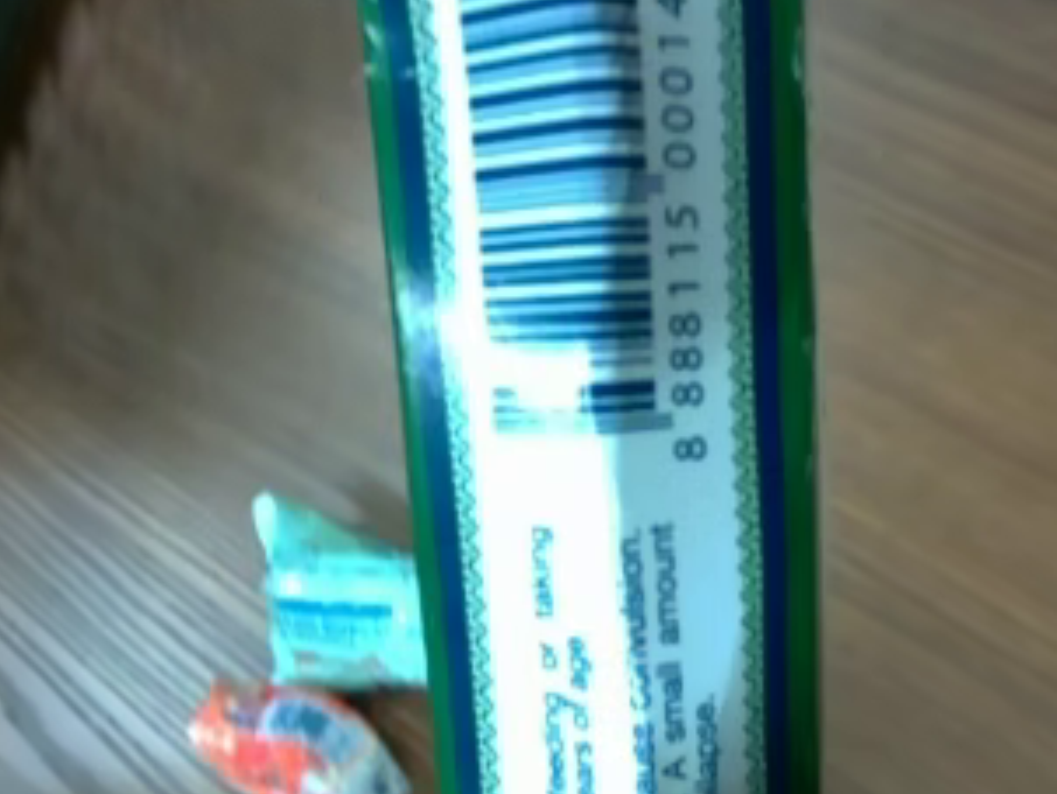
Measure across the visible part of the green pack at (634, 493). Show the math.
True size ≈ 2.2 cm
Edge pixels: (415, 500), (814, 488)
Size in the image = √((814 - 415)² + (500 - 488)²) = 399 px
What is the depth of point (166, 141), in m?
0.47
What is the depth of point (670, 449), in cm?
5.8
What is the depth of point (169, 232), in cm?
47.0
